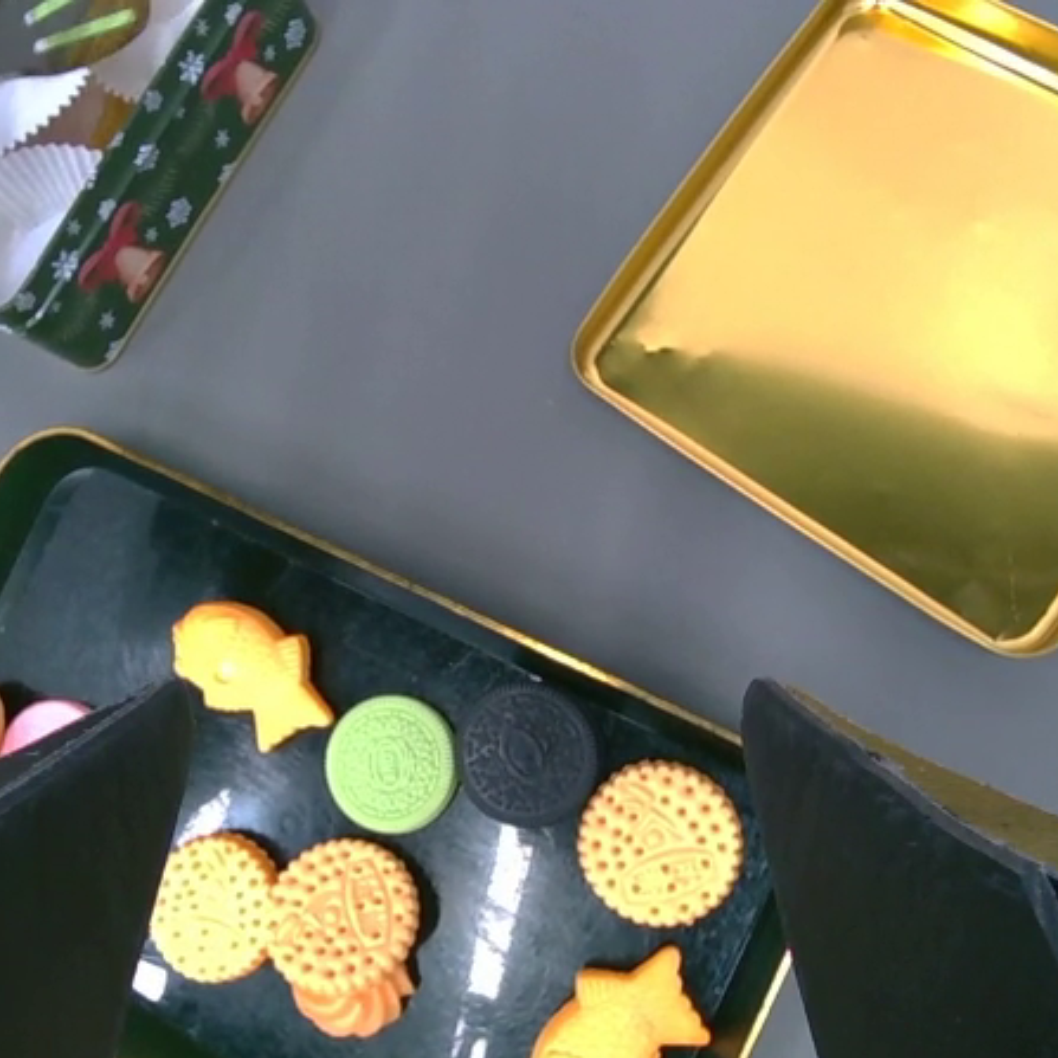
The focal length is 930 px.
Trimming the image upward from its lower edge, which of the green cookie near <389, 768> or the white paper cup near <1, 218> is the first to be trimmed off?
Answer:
the green cookie
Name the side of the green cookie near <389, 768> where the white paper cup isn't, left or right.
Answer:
right
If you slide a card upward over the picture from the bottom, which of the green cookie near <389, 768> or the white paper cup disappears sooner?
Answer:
the green cookie
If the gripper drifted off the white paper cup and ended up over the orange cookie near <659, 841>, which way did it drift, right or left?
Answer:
right
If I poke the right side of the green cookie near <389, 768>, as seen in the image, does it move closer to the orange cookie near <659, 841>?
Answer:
no
